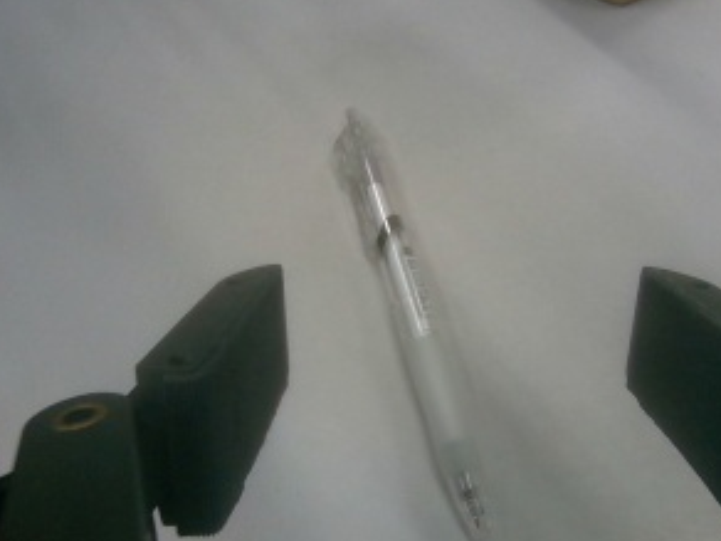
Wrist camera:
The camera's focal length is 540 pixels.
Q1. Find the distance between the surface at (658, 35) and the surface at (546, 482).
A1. 0.180 m.

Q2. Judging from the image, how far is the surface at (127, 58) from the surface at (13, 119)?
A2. 0.052 m.

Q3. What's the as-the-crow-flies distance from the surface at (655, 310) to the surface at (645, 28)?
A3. 0.173 m.

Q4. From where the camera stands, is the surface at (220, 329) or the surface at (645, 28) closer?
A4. The surface at (220, 329).

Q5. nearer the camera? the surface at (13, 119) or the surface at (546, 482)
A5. The surface at (546, 482).

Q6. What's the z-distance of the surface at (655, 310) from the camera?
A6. 0.089 m.

